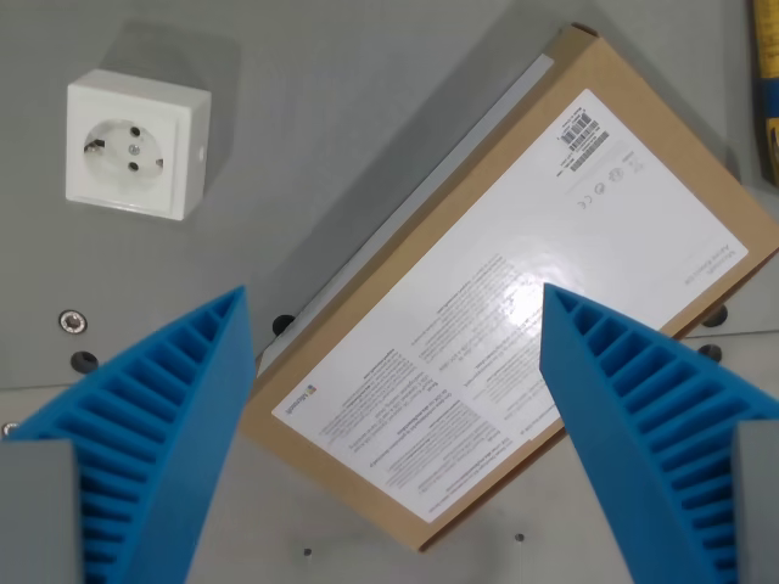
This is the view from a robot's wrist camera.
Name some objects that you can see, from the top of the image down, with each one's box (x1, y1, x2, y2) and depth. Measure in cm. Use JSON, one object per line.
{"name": "brown cardboard box", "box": [241, 27, 779, 550], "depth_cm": 35.2}
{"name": "white power socket", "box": [66, 69, 211, 220], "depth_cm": 39.3}

